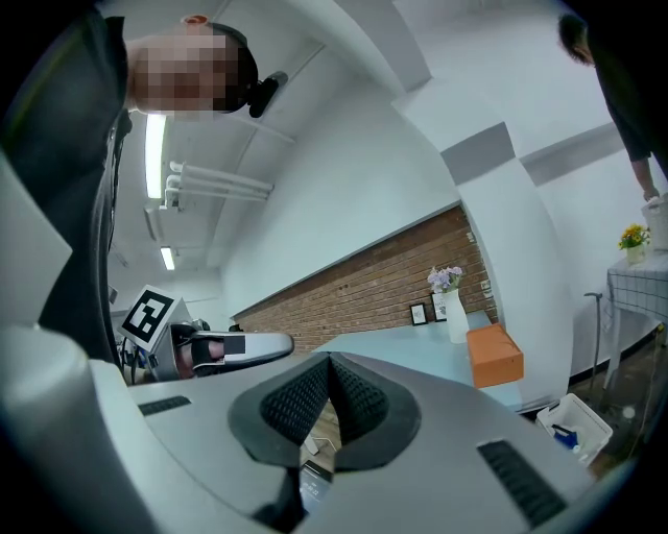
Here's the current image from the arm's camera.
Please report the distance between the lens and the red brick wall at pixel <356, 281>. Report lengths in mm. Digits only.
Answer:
1380
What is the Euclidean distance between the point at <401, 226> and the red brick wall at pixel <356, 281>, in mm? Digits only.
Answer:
610
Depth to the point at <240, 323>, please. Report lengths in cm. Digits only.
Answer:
386.4
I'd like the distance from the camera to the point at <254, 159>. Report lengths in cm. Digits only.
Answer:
170.2
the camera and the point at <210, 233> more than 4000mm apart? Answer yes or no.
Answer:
no
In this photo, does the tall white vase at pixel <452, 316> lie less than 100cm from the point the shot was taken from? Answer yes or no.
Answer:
yes
